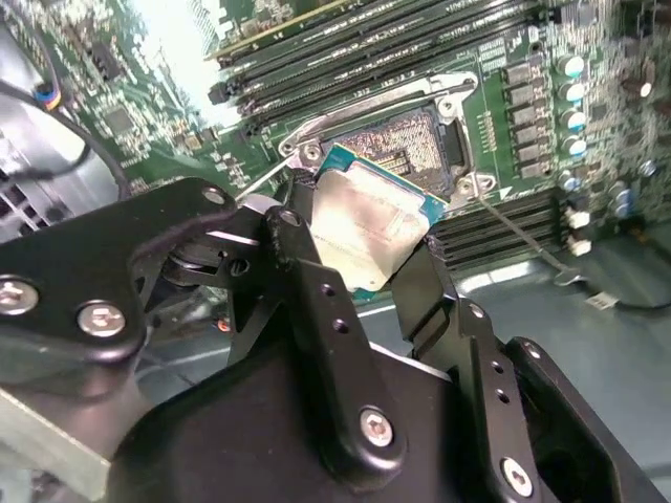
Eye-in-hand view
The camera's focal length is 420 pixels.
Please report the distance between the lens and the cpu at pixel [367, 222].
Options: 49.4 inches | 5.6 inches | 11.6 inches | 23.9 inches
5.6 inches
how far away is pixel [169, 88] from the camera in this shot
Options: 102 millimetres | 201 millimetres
201 millimetres
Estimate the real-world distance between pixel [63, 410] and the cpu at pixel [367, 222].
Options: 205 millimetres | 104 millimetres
104 millimetres
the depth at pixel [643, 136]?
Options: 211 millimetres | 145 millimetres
211 millimetres
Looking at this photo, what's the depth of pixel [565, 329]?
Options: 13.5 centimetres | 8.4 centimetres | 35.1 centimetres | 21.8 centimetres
21.8 centimetres
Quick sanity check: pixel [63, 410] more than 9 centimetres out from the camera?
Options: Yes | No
No
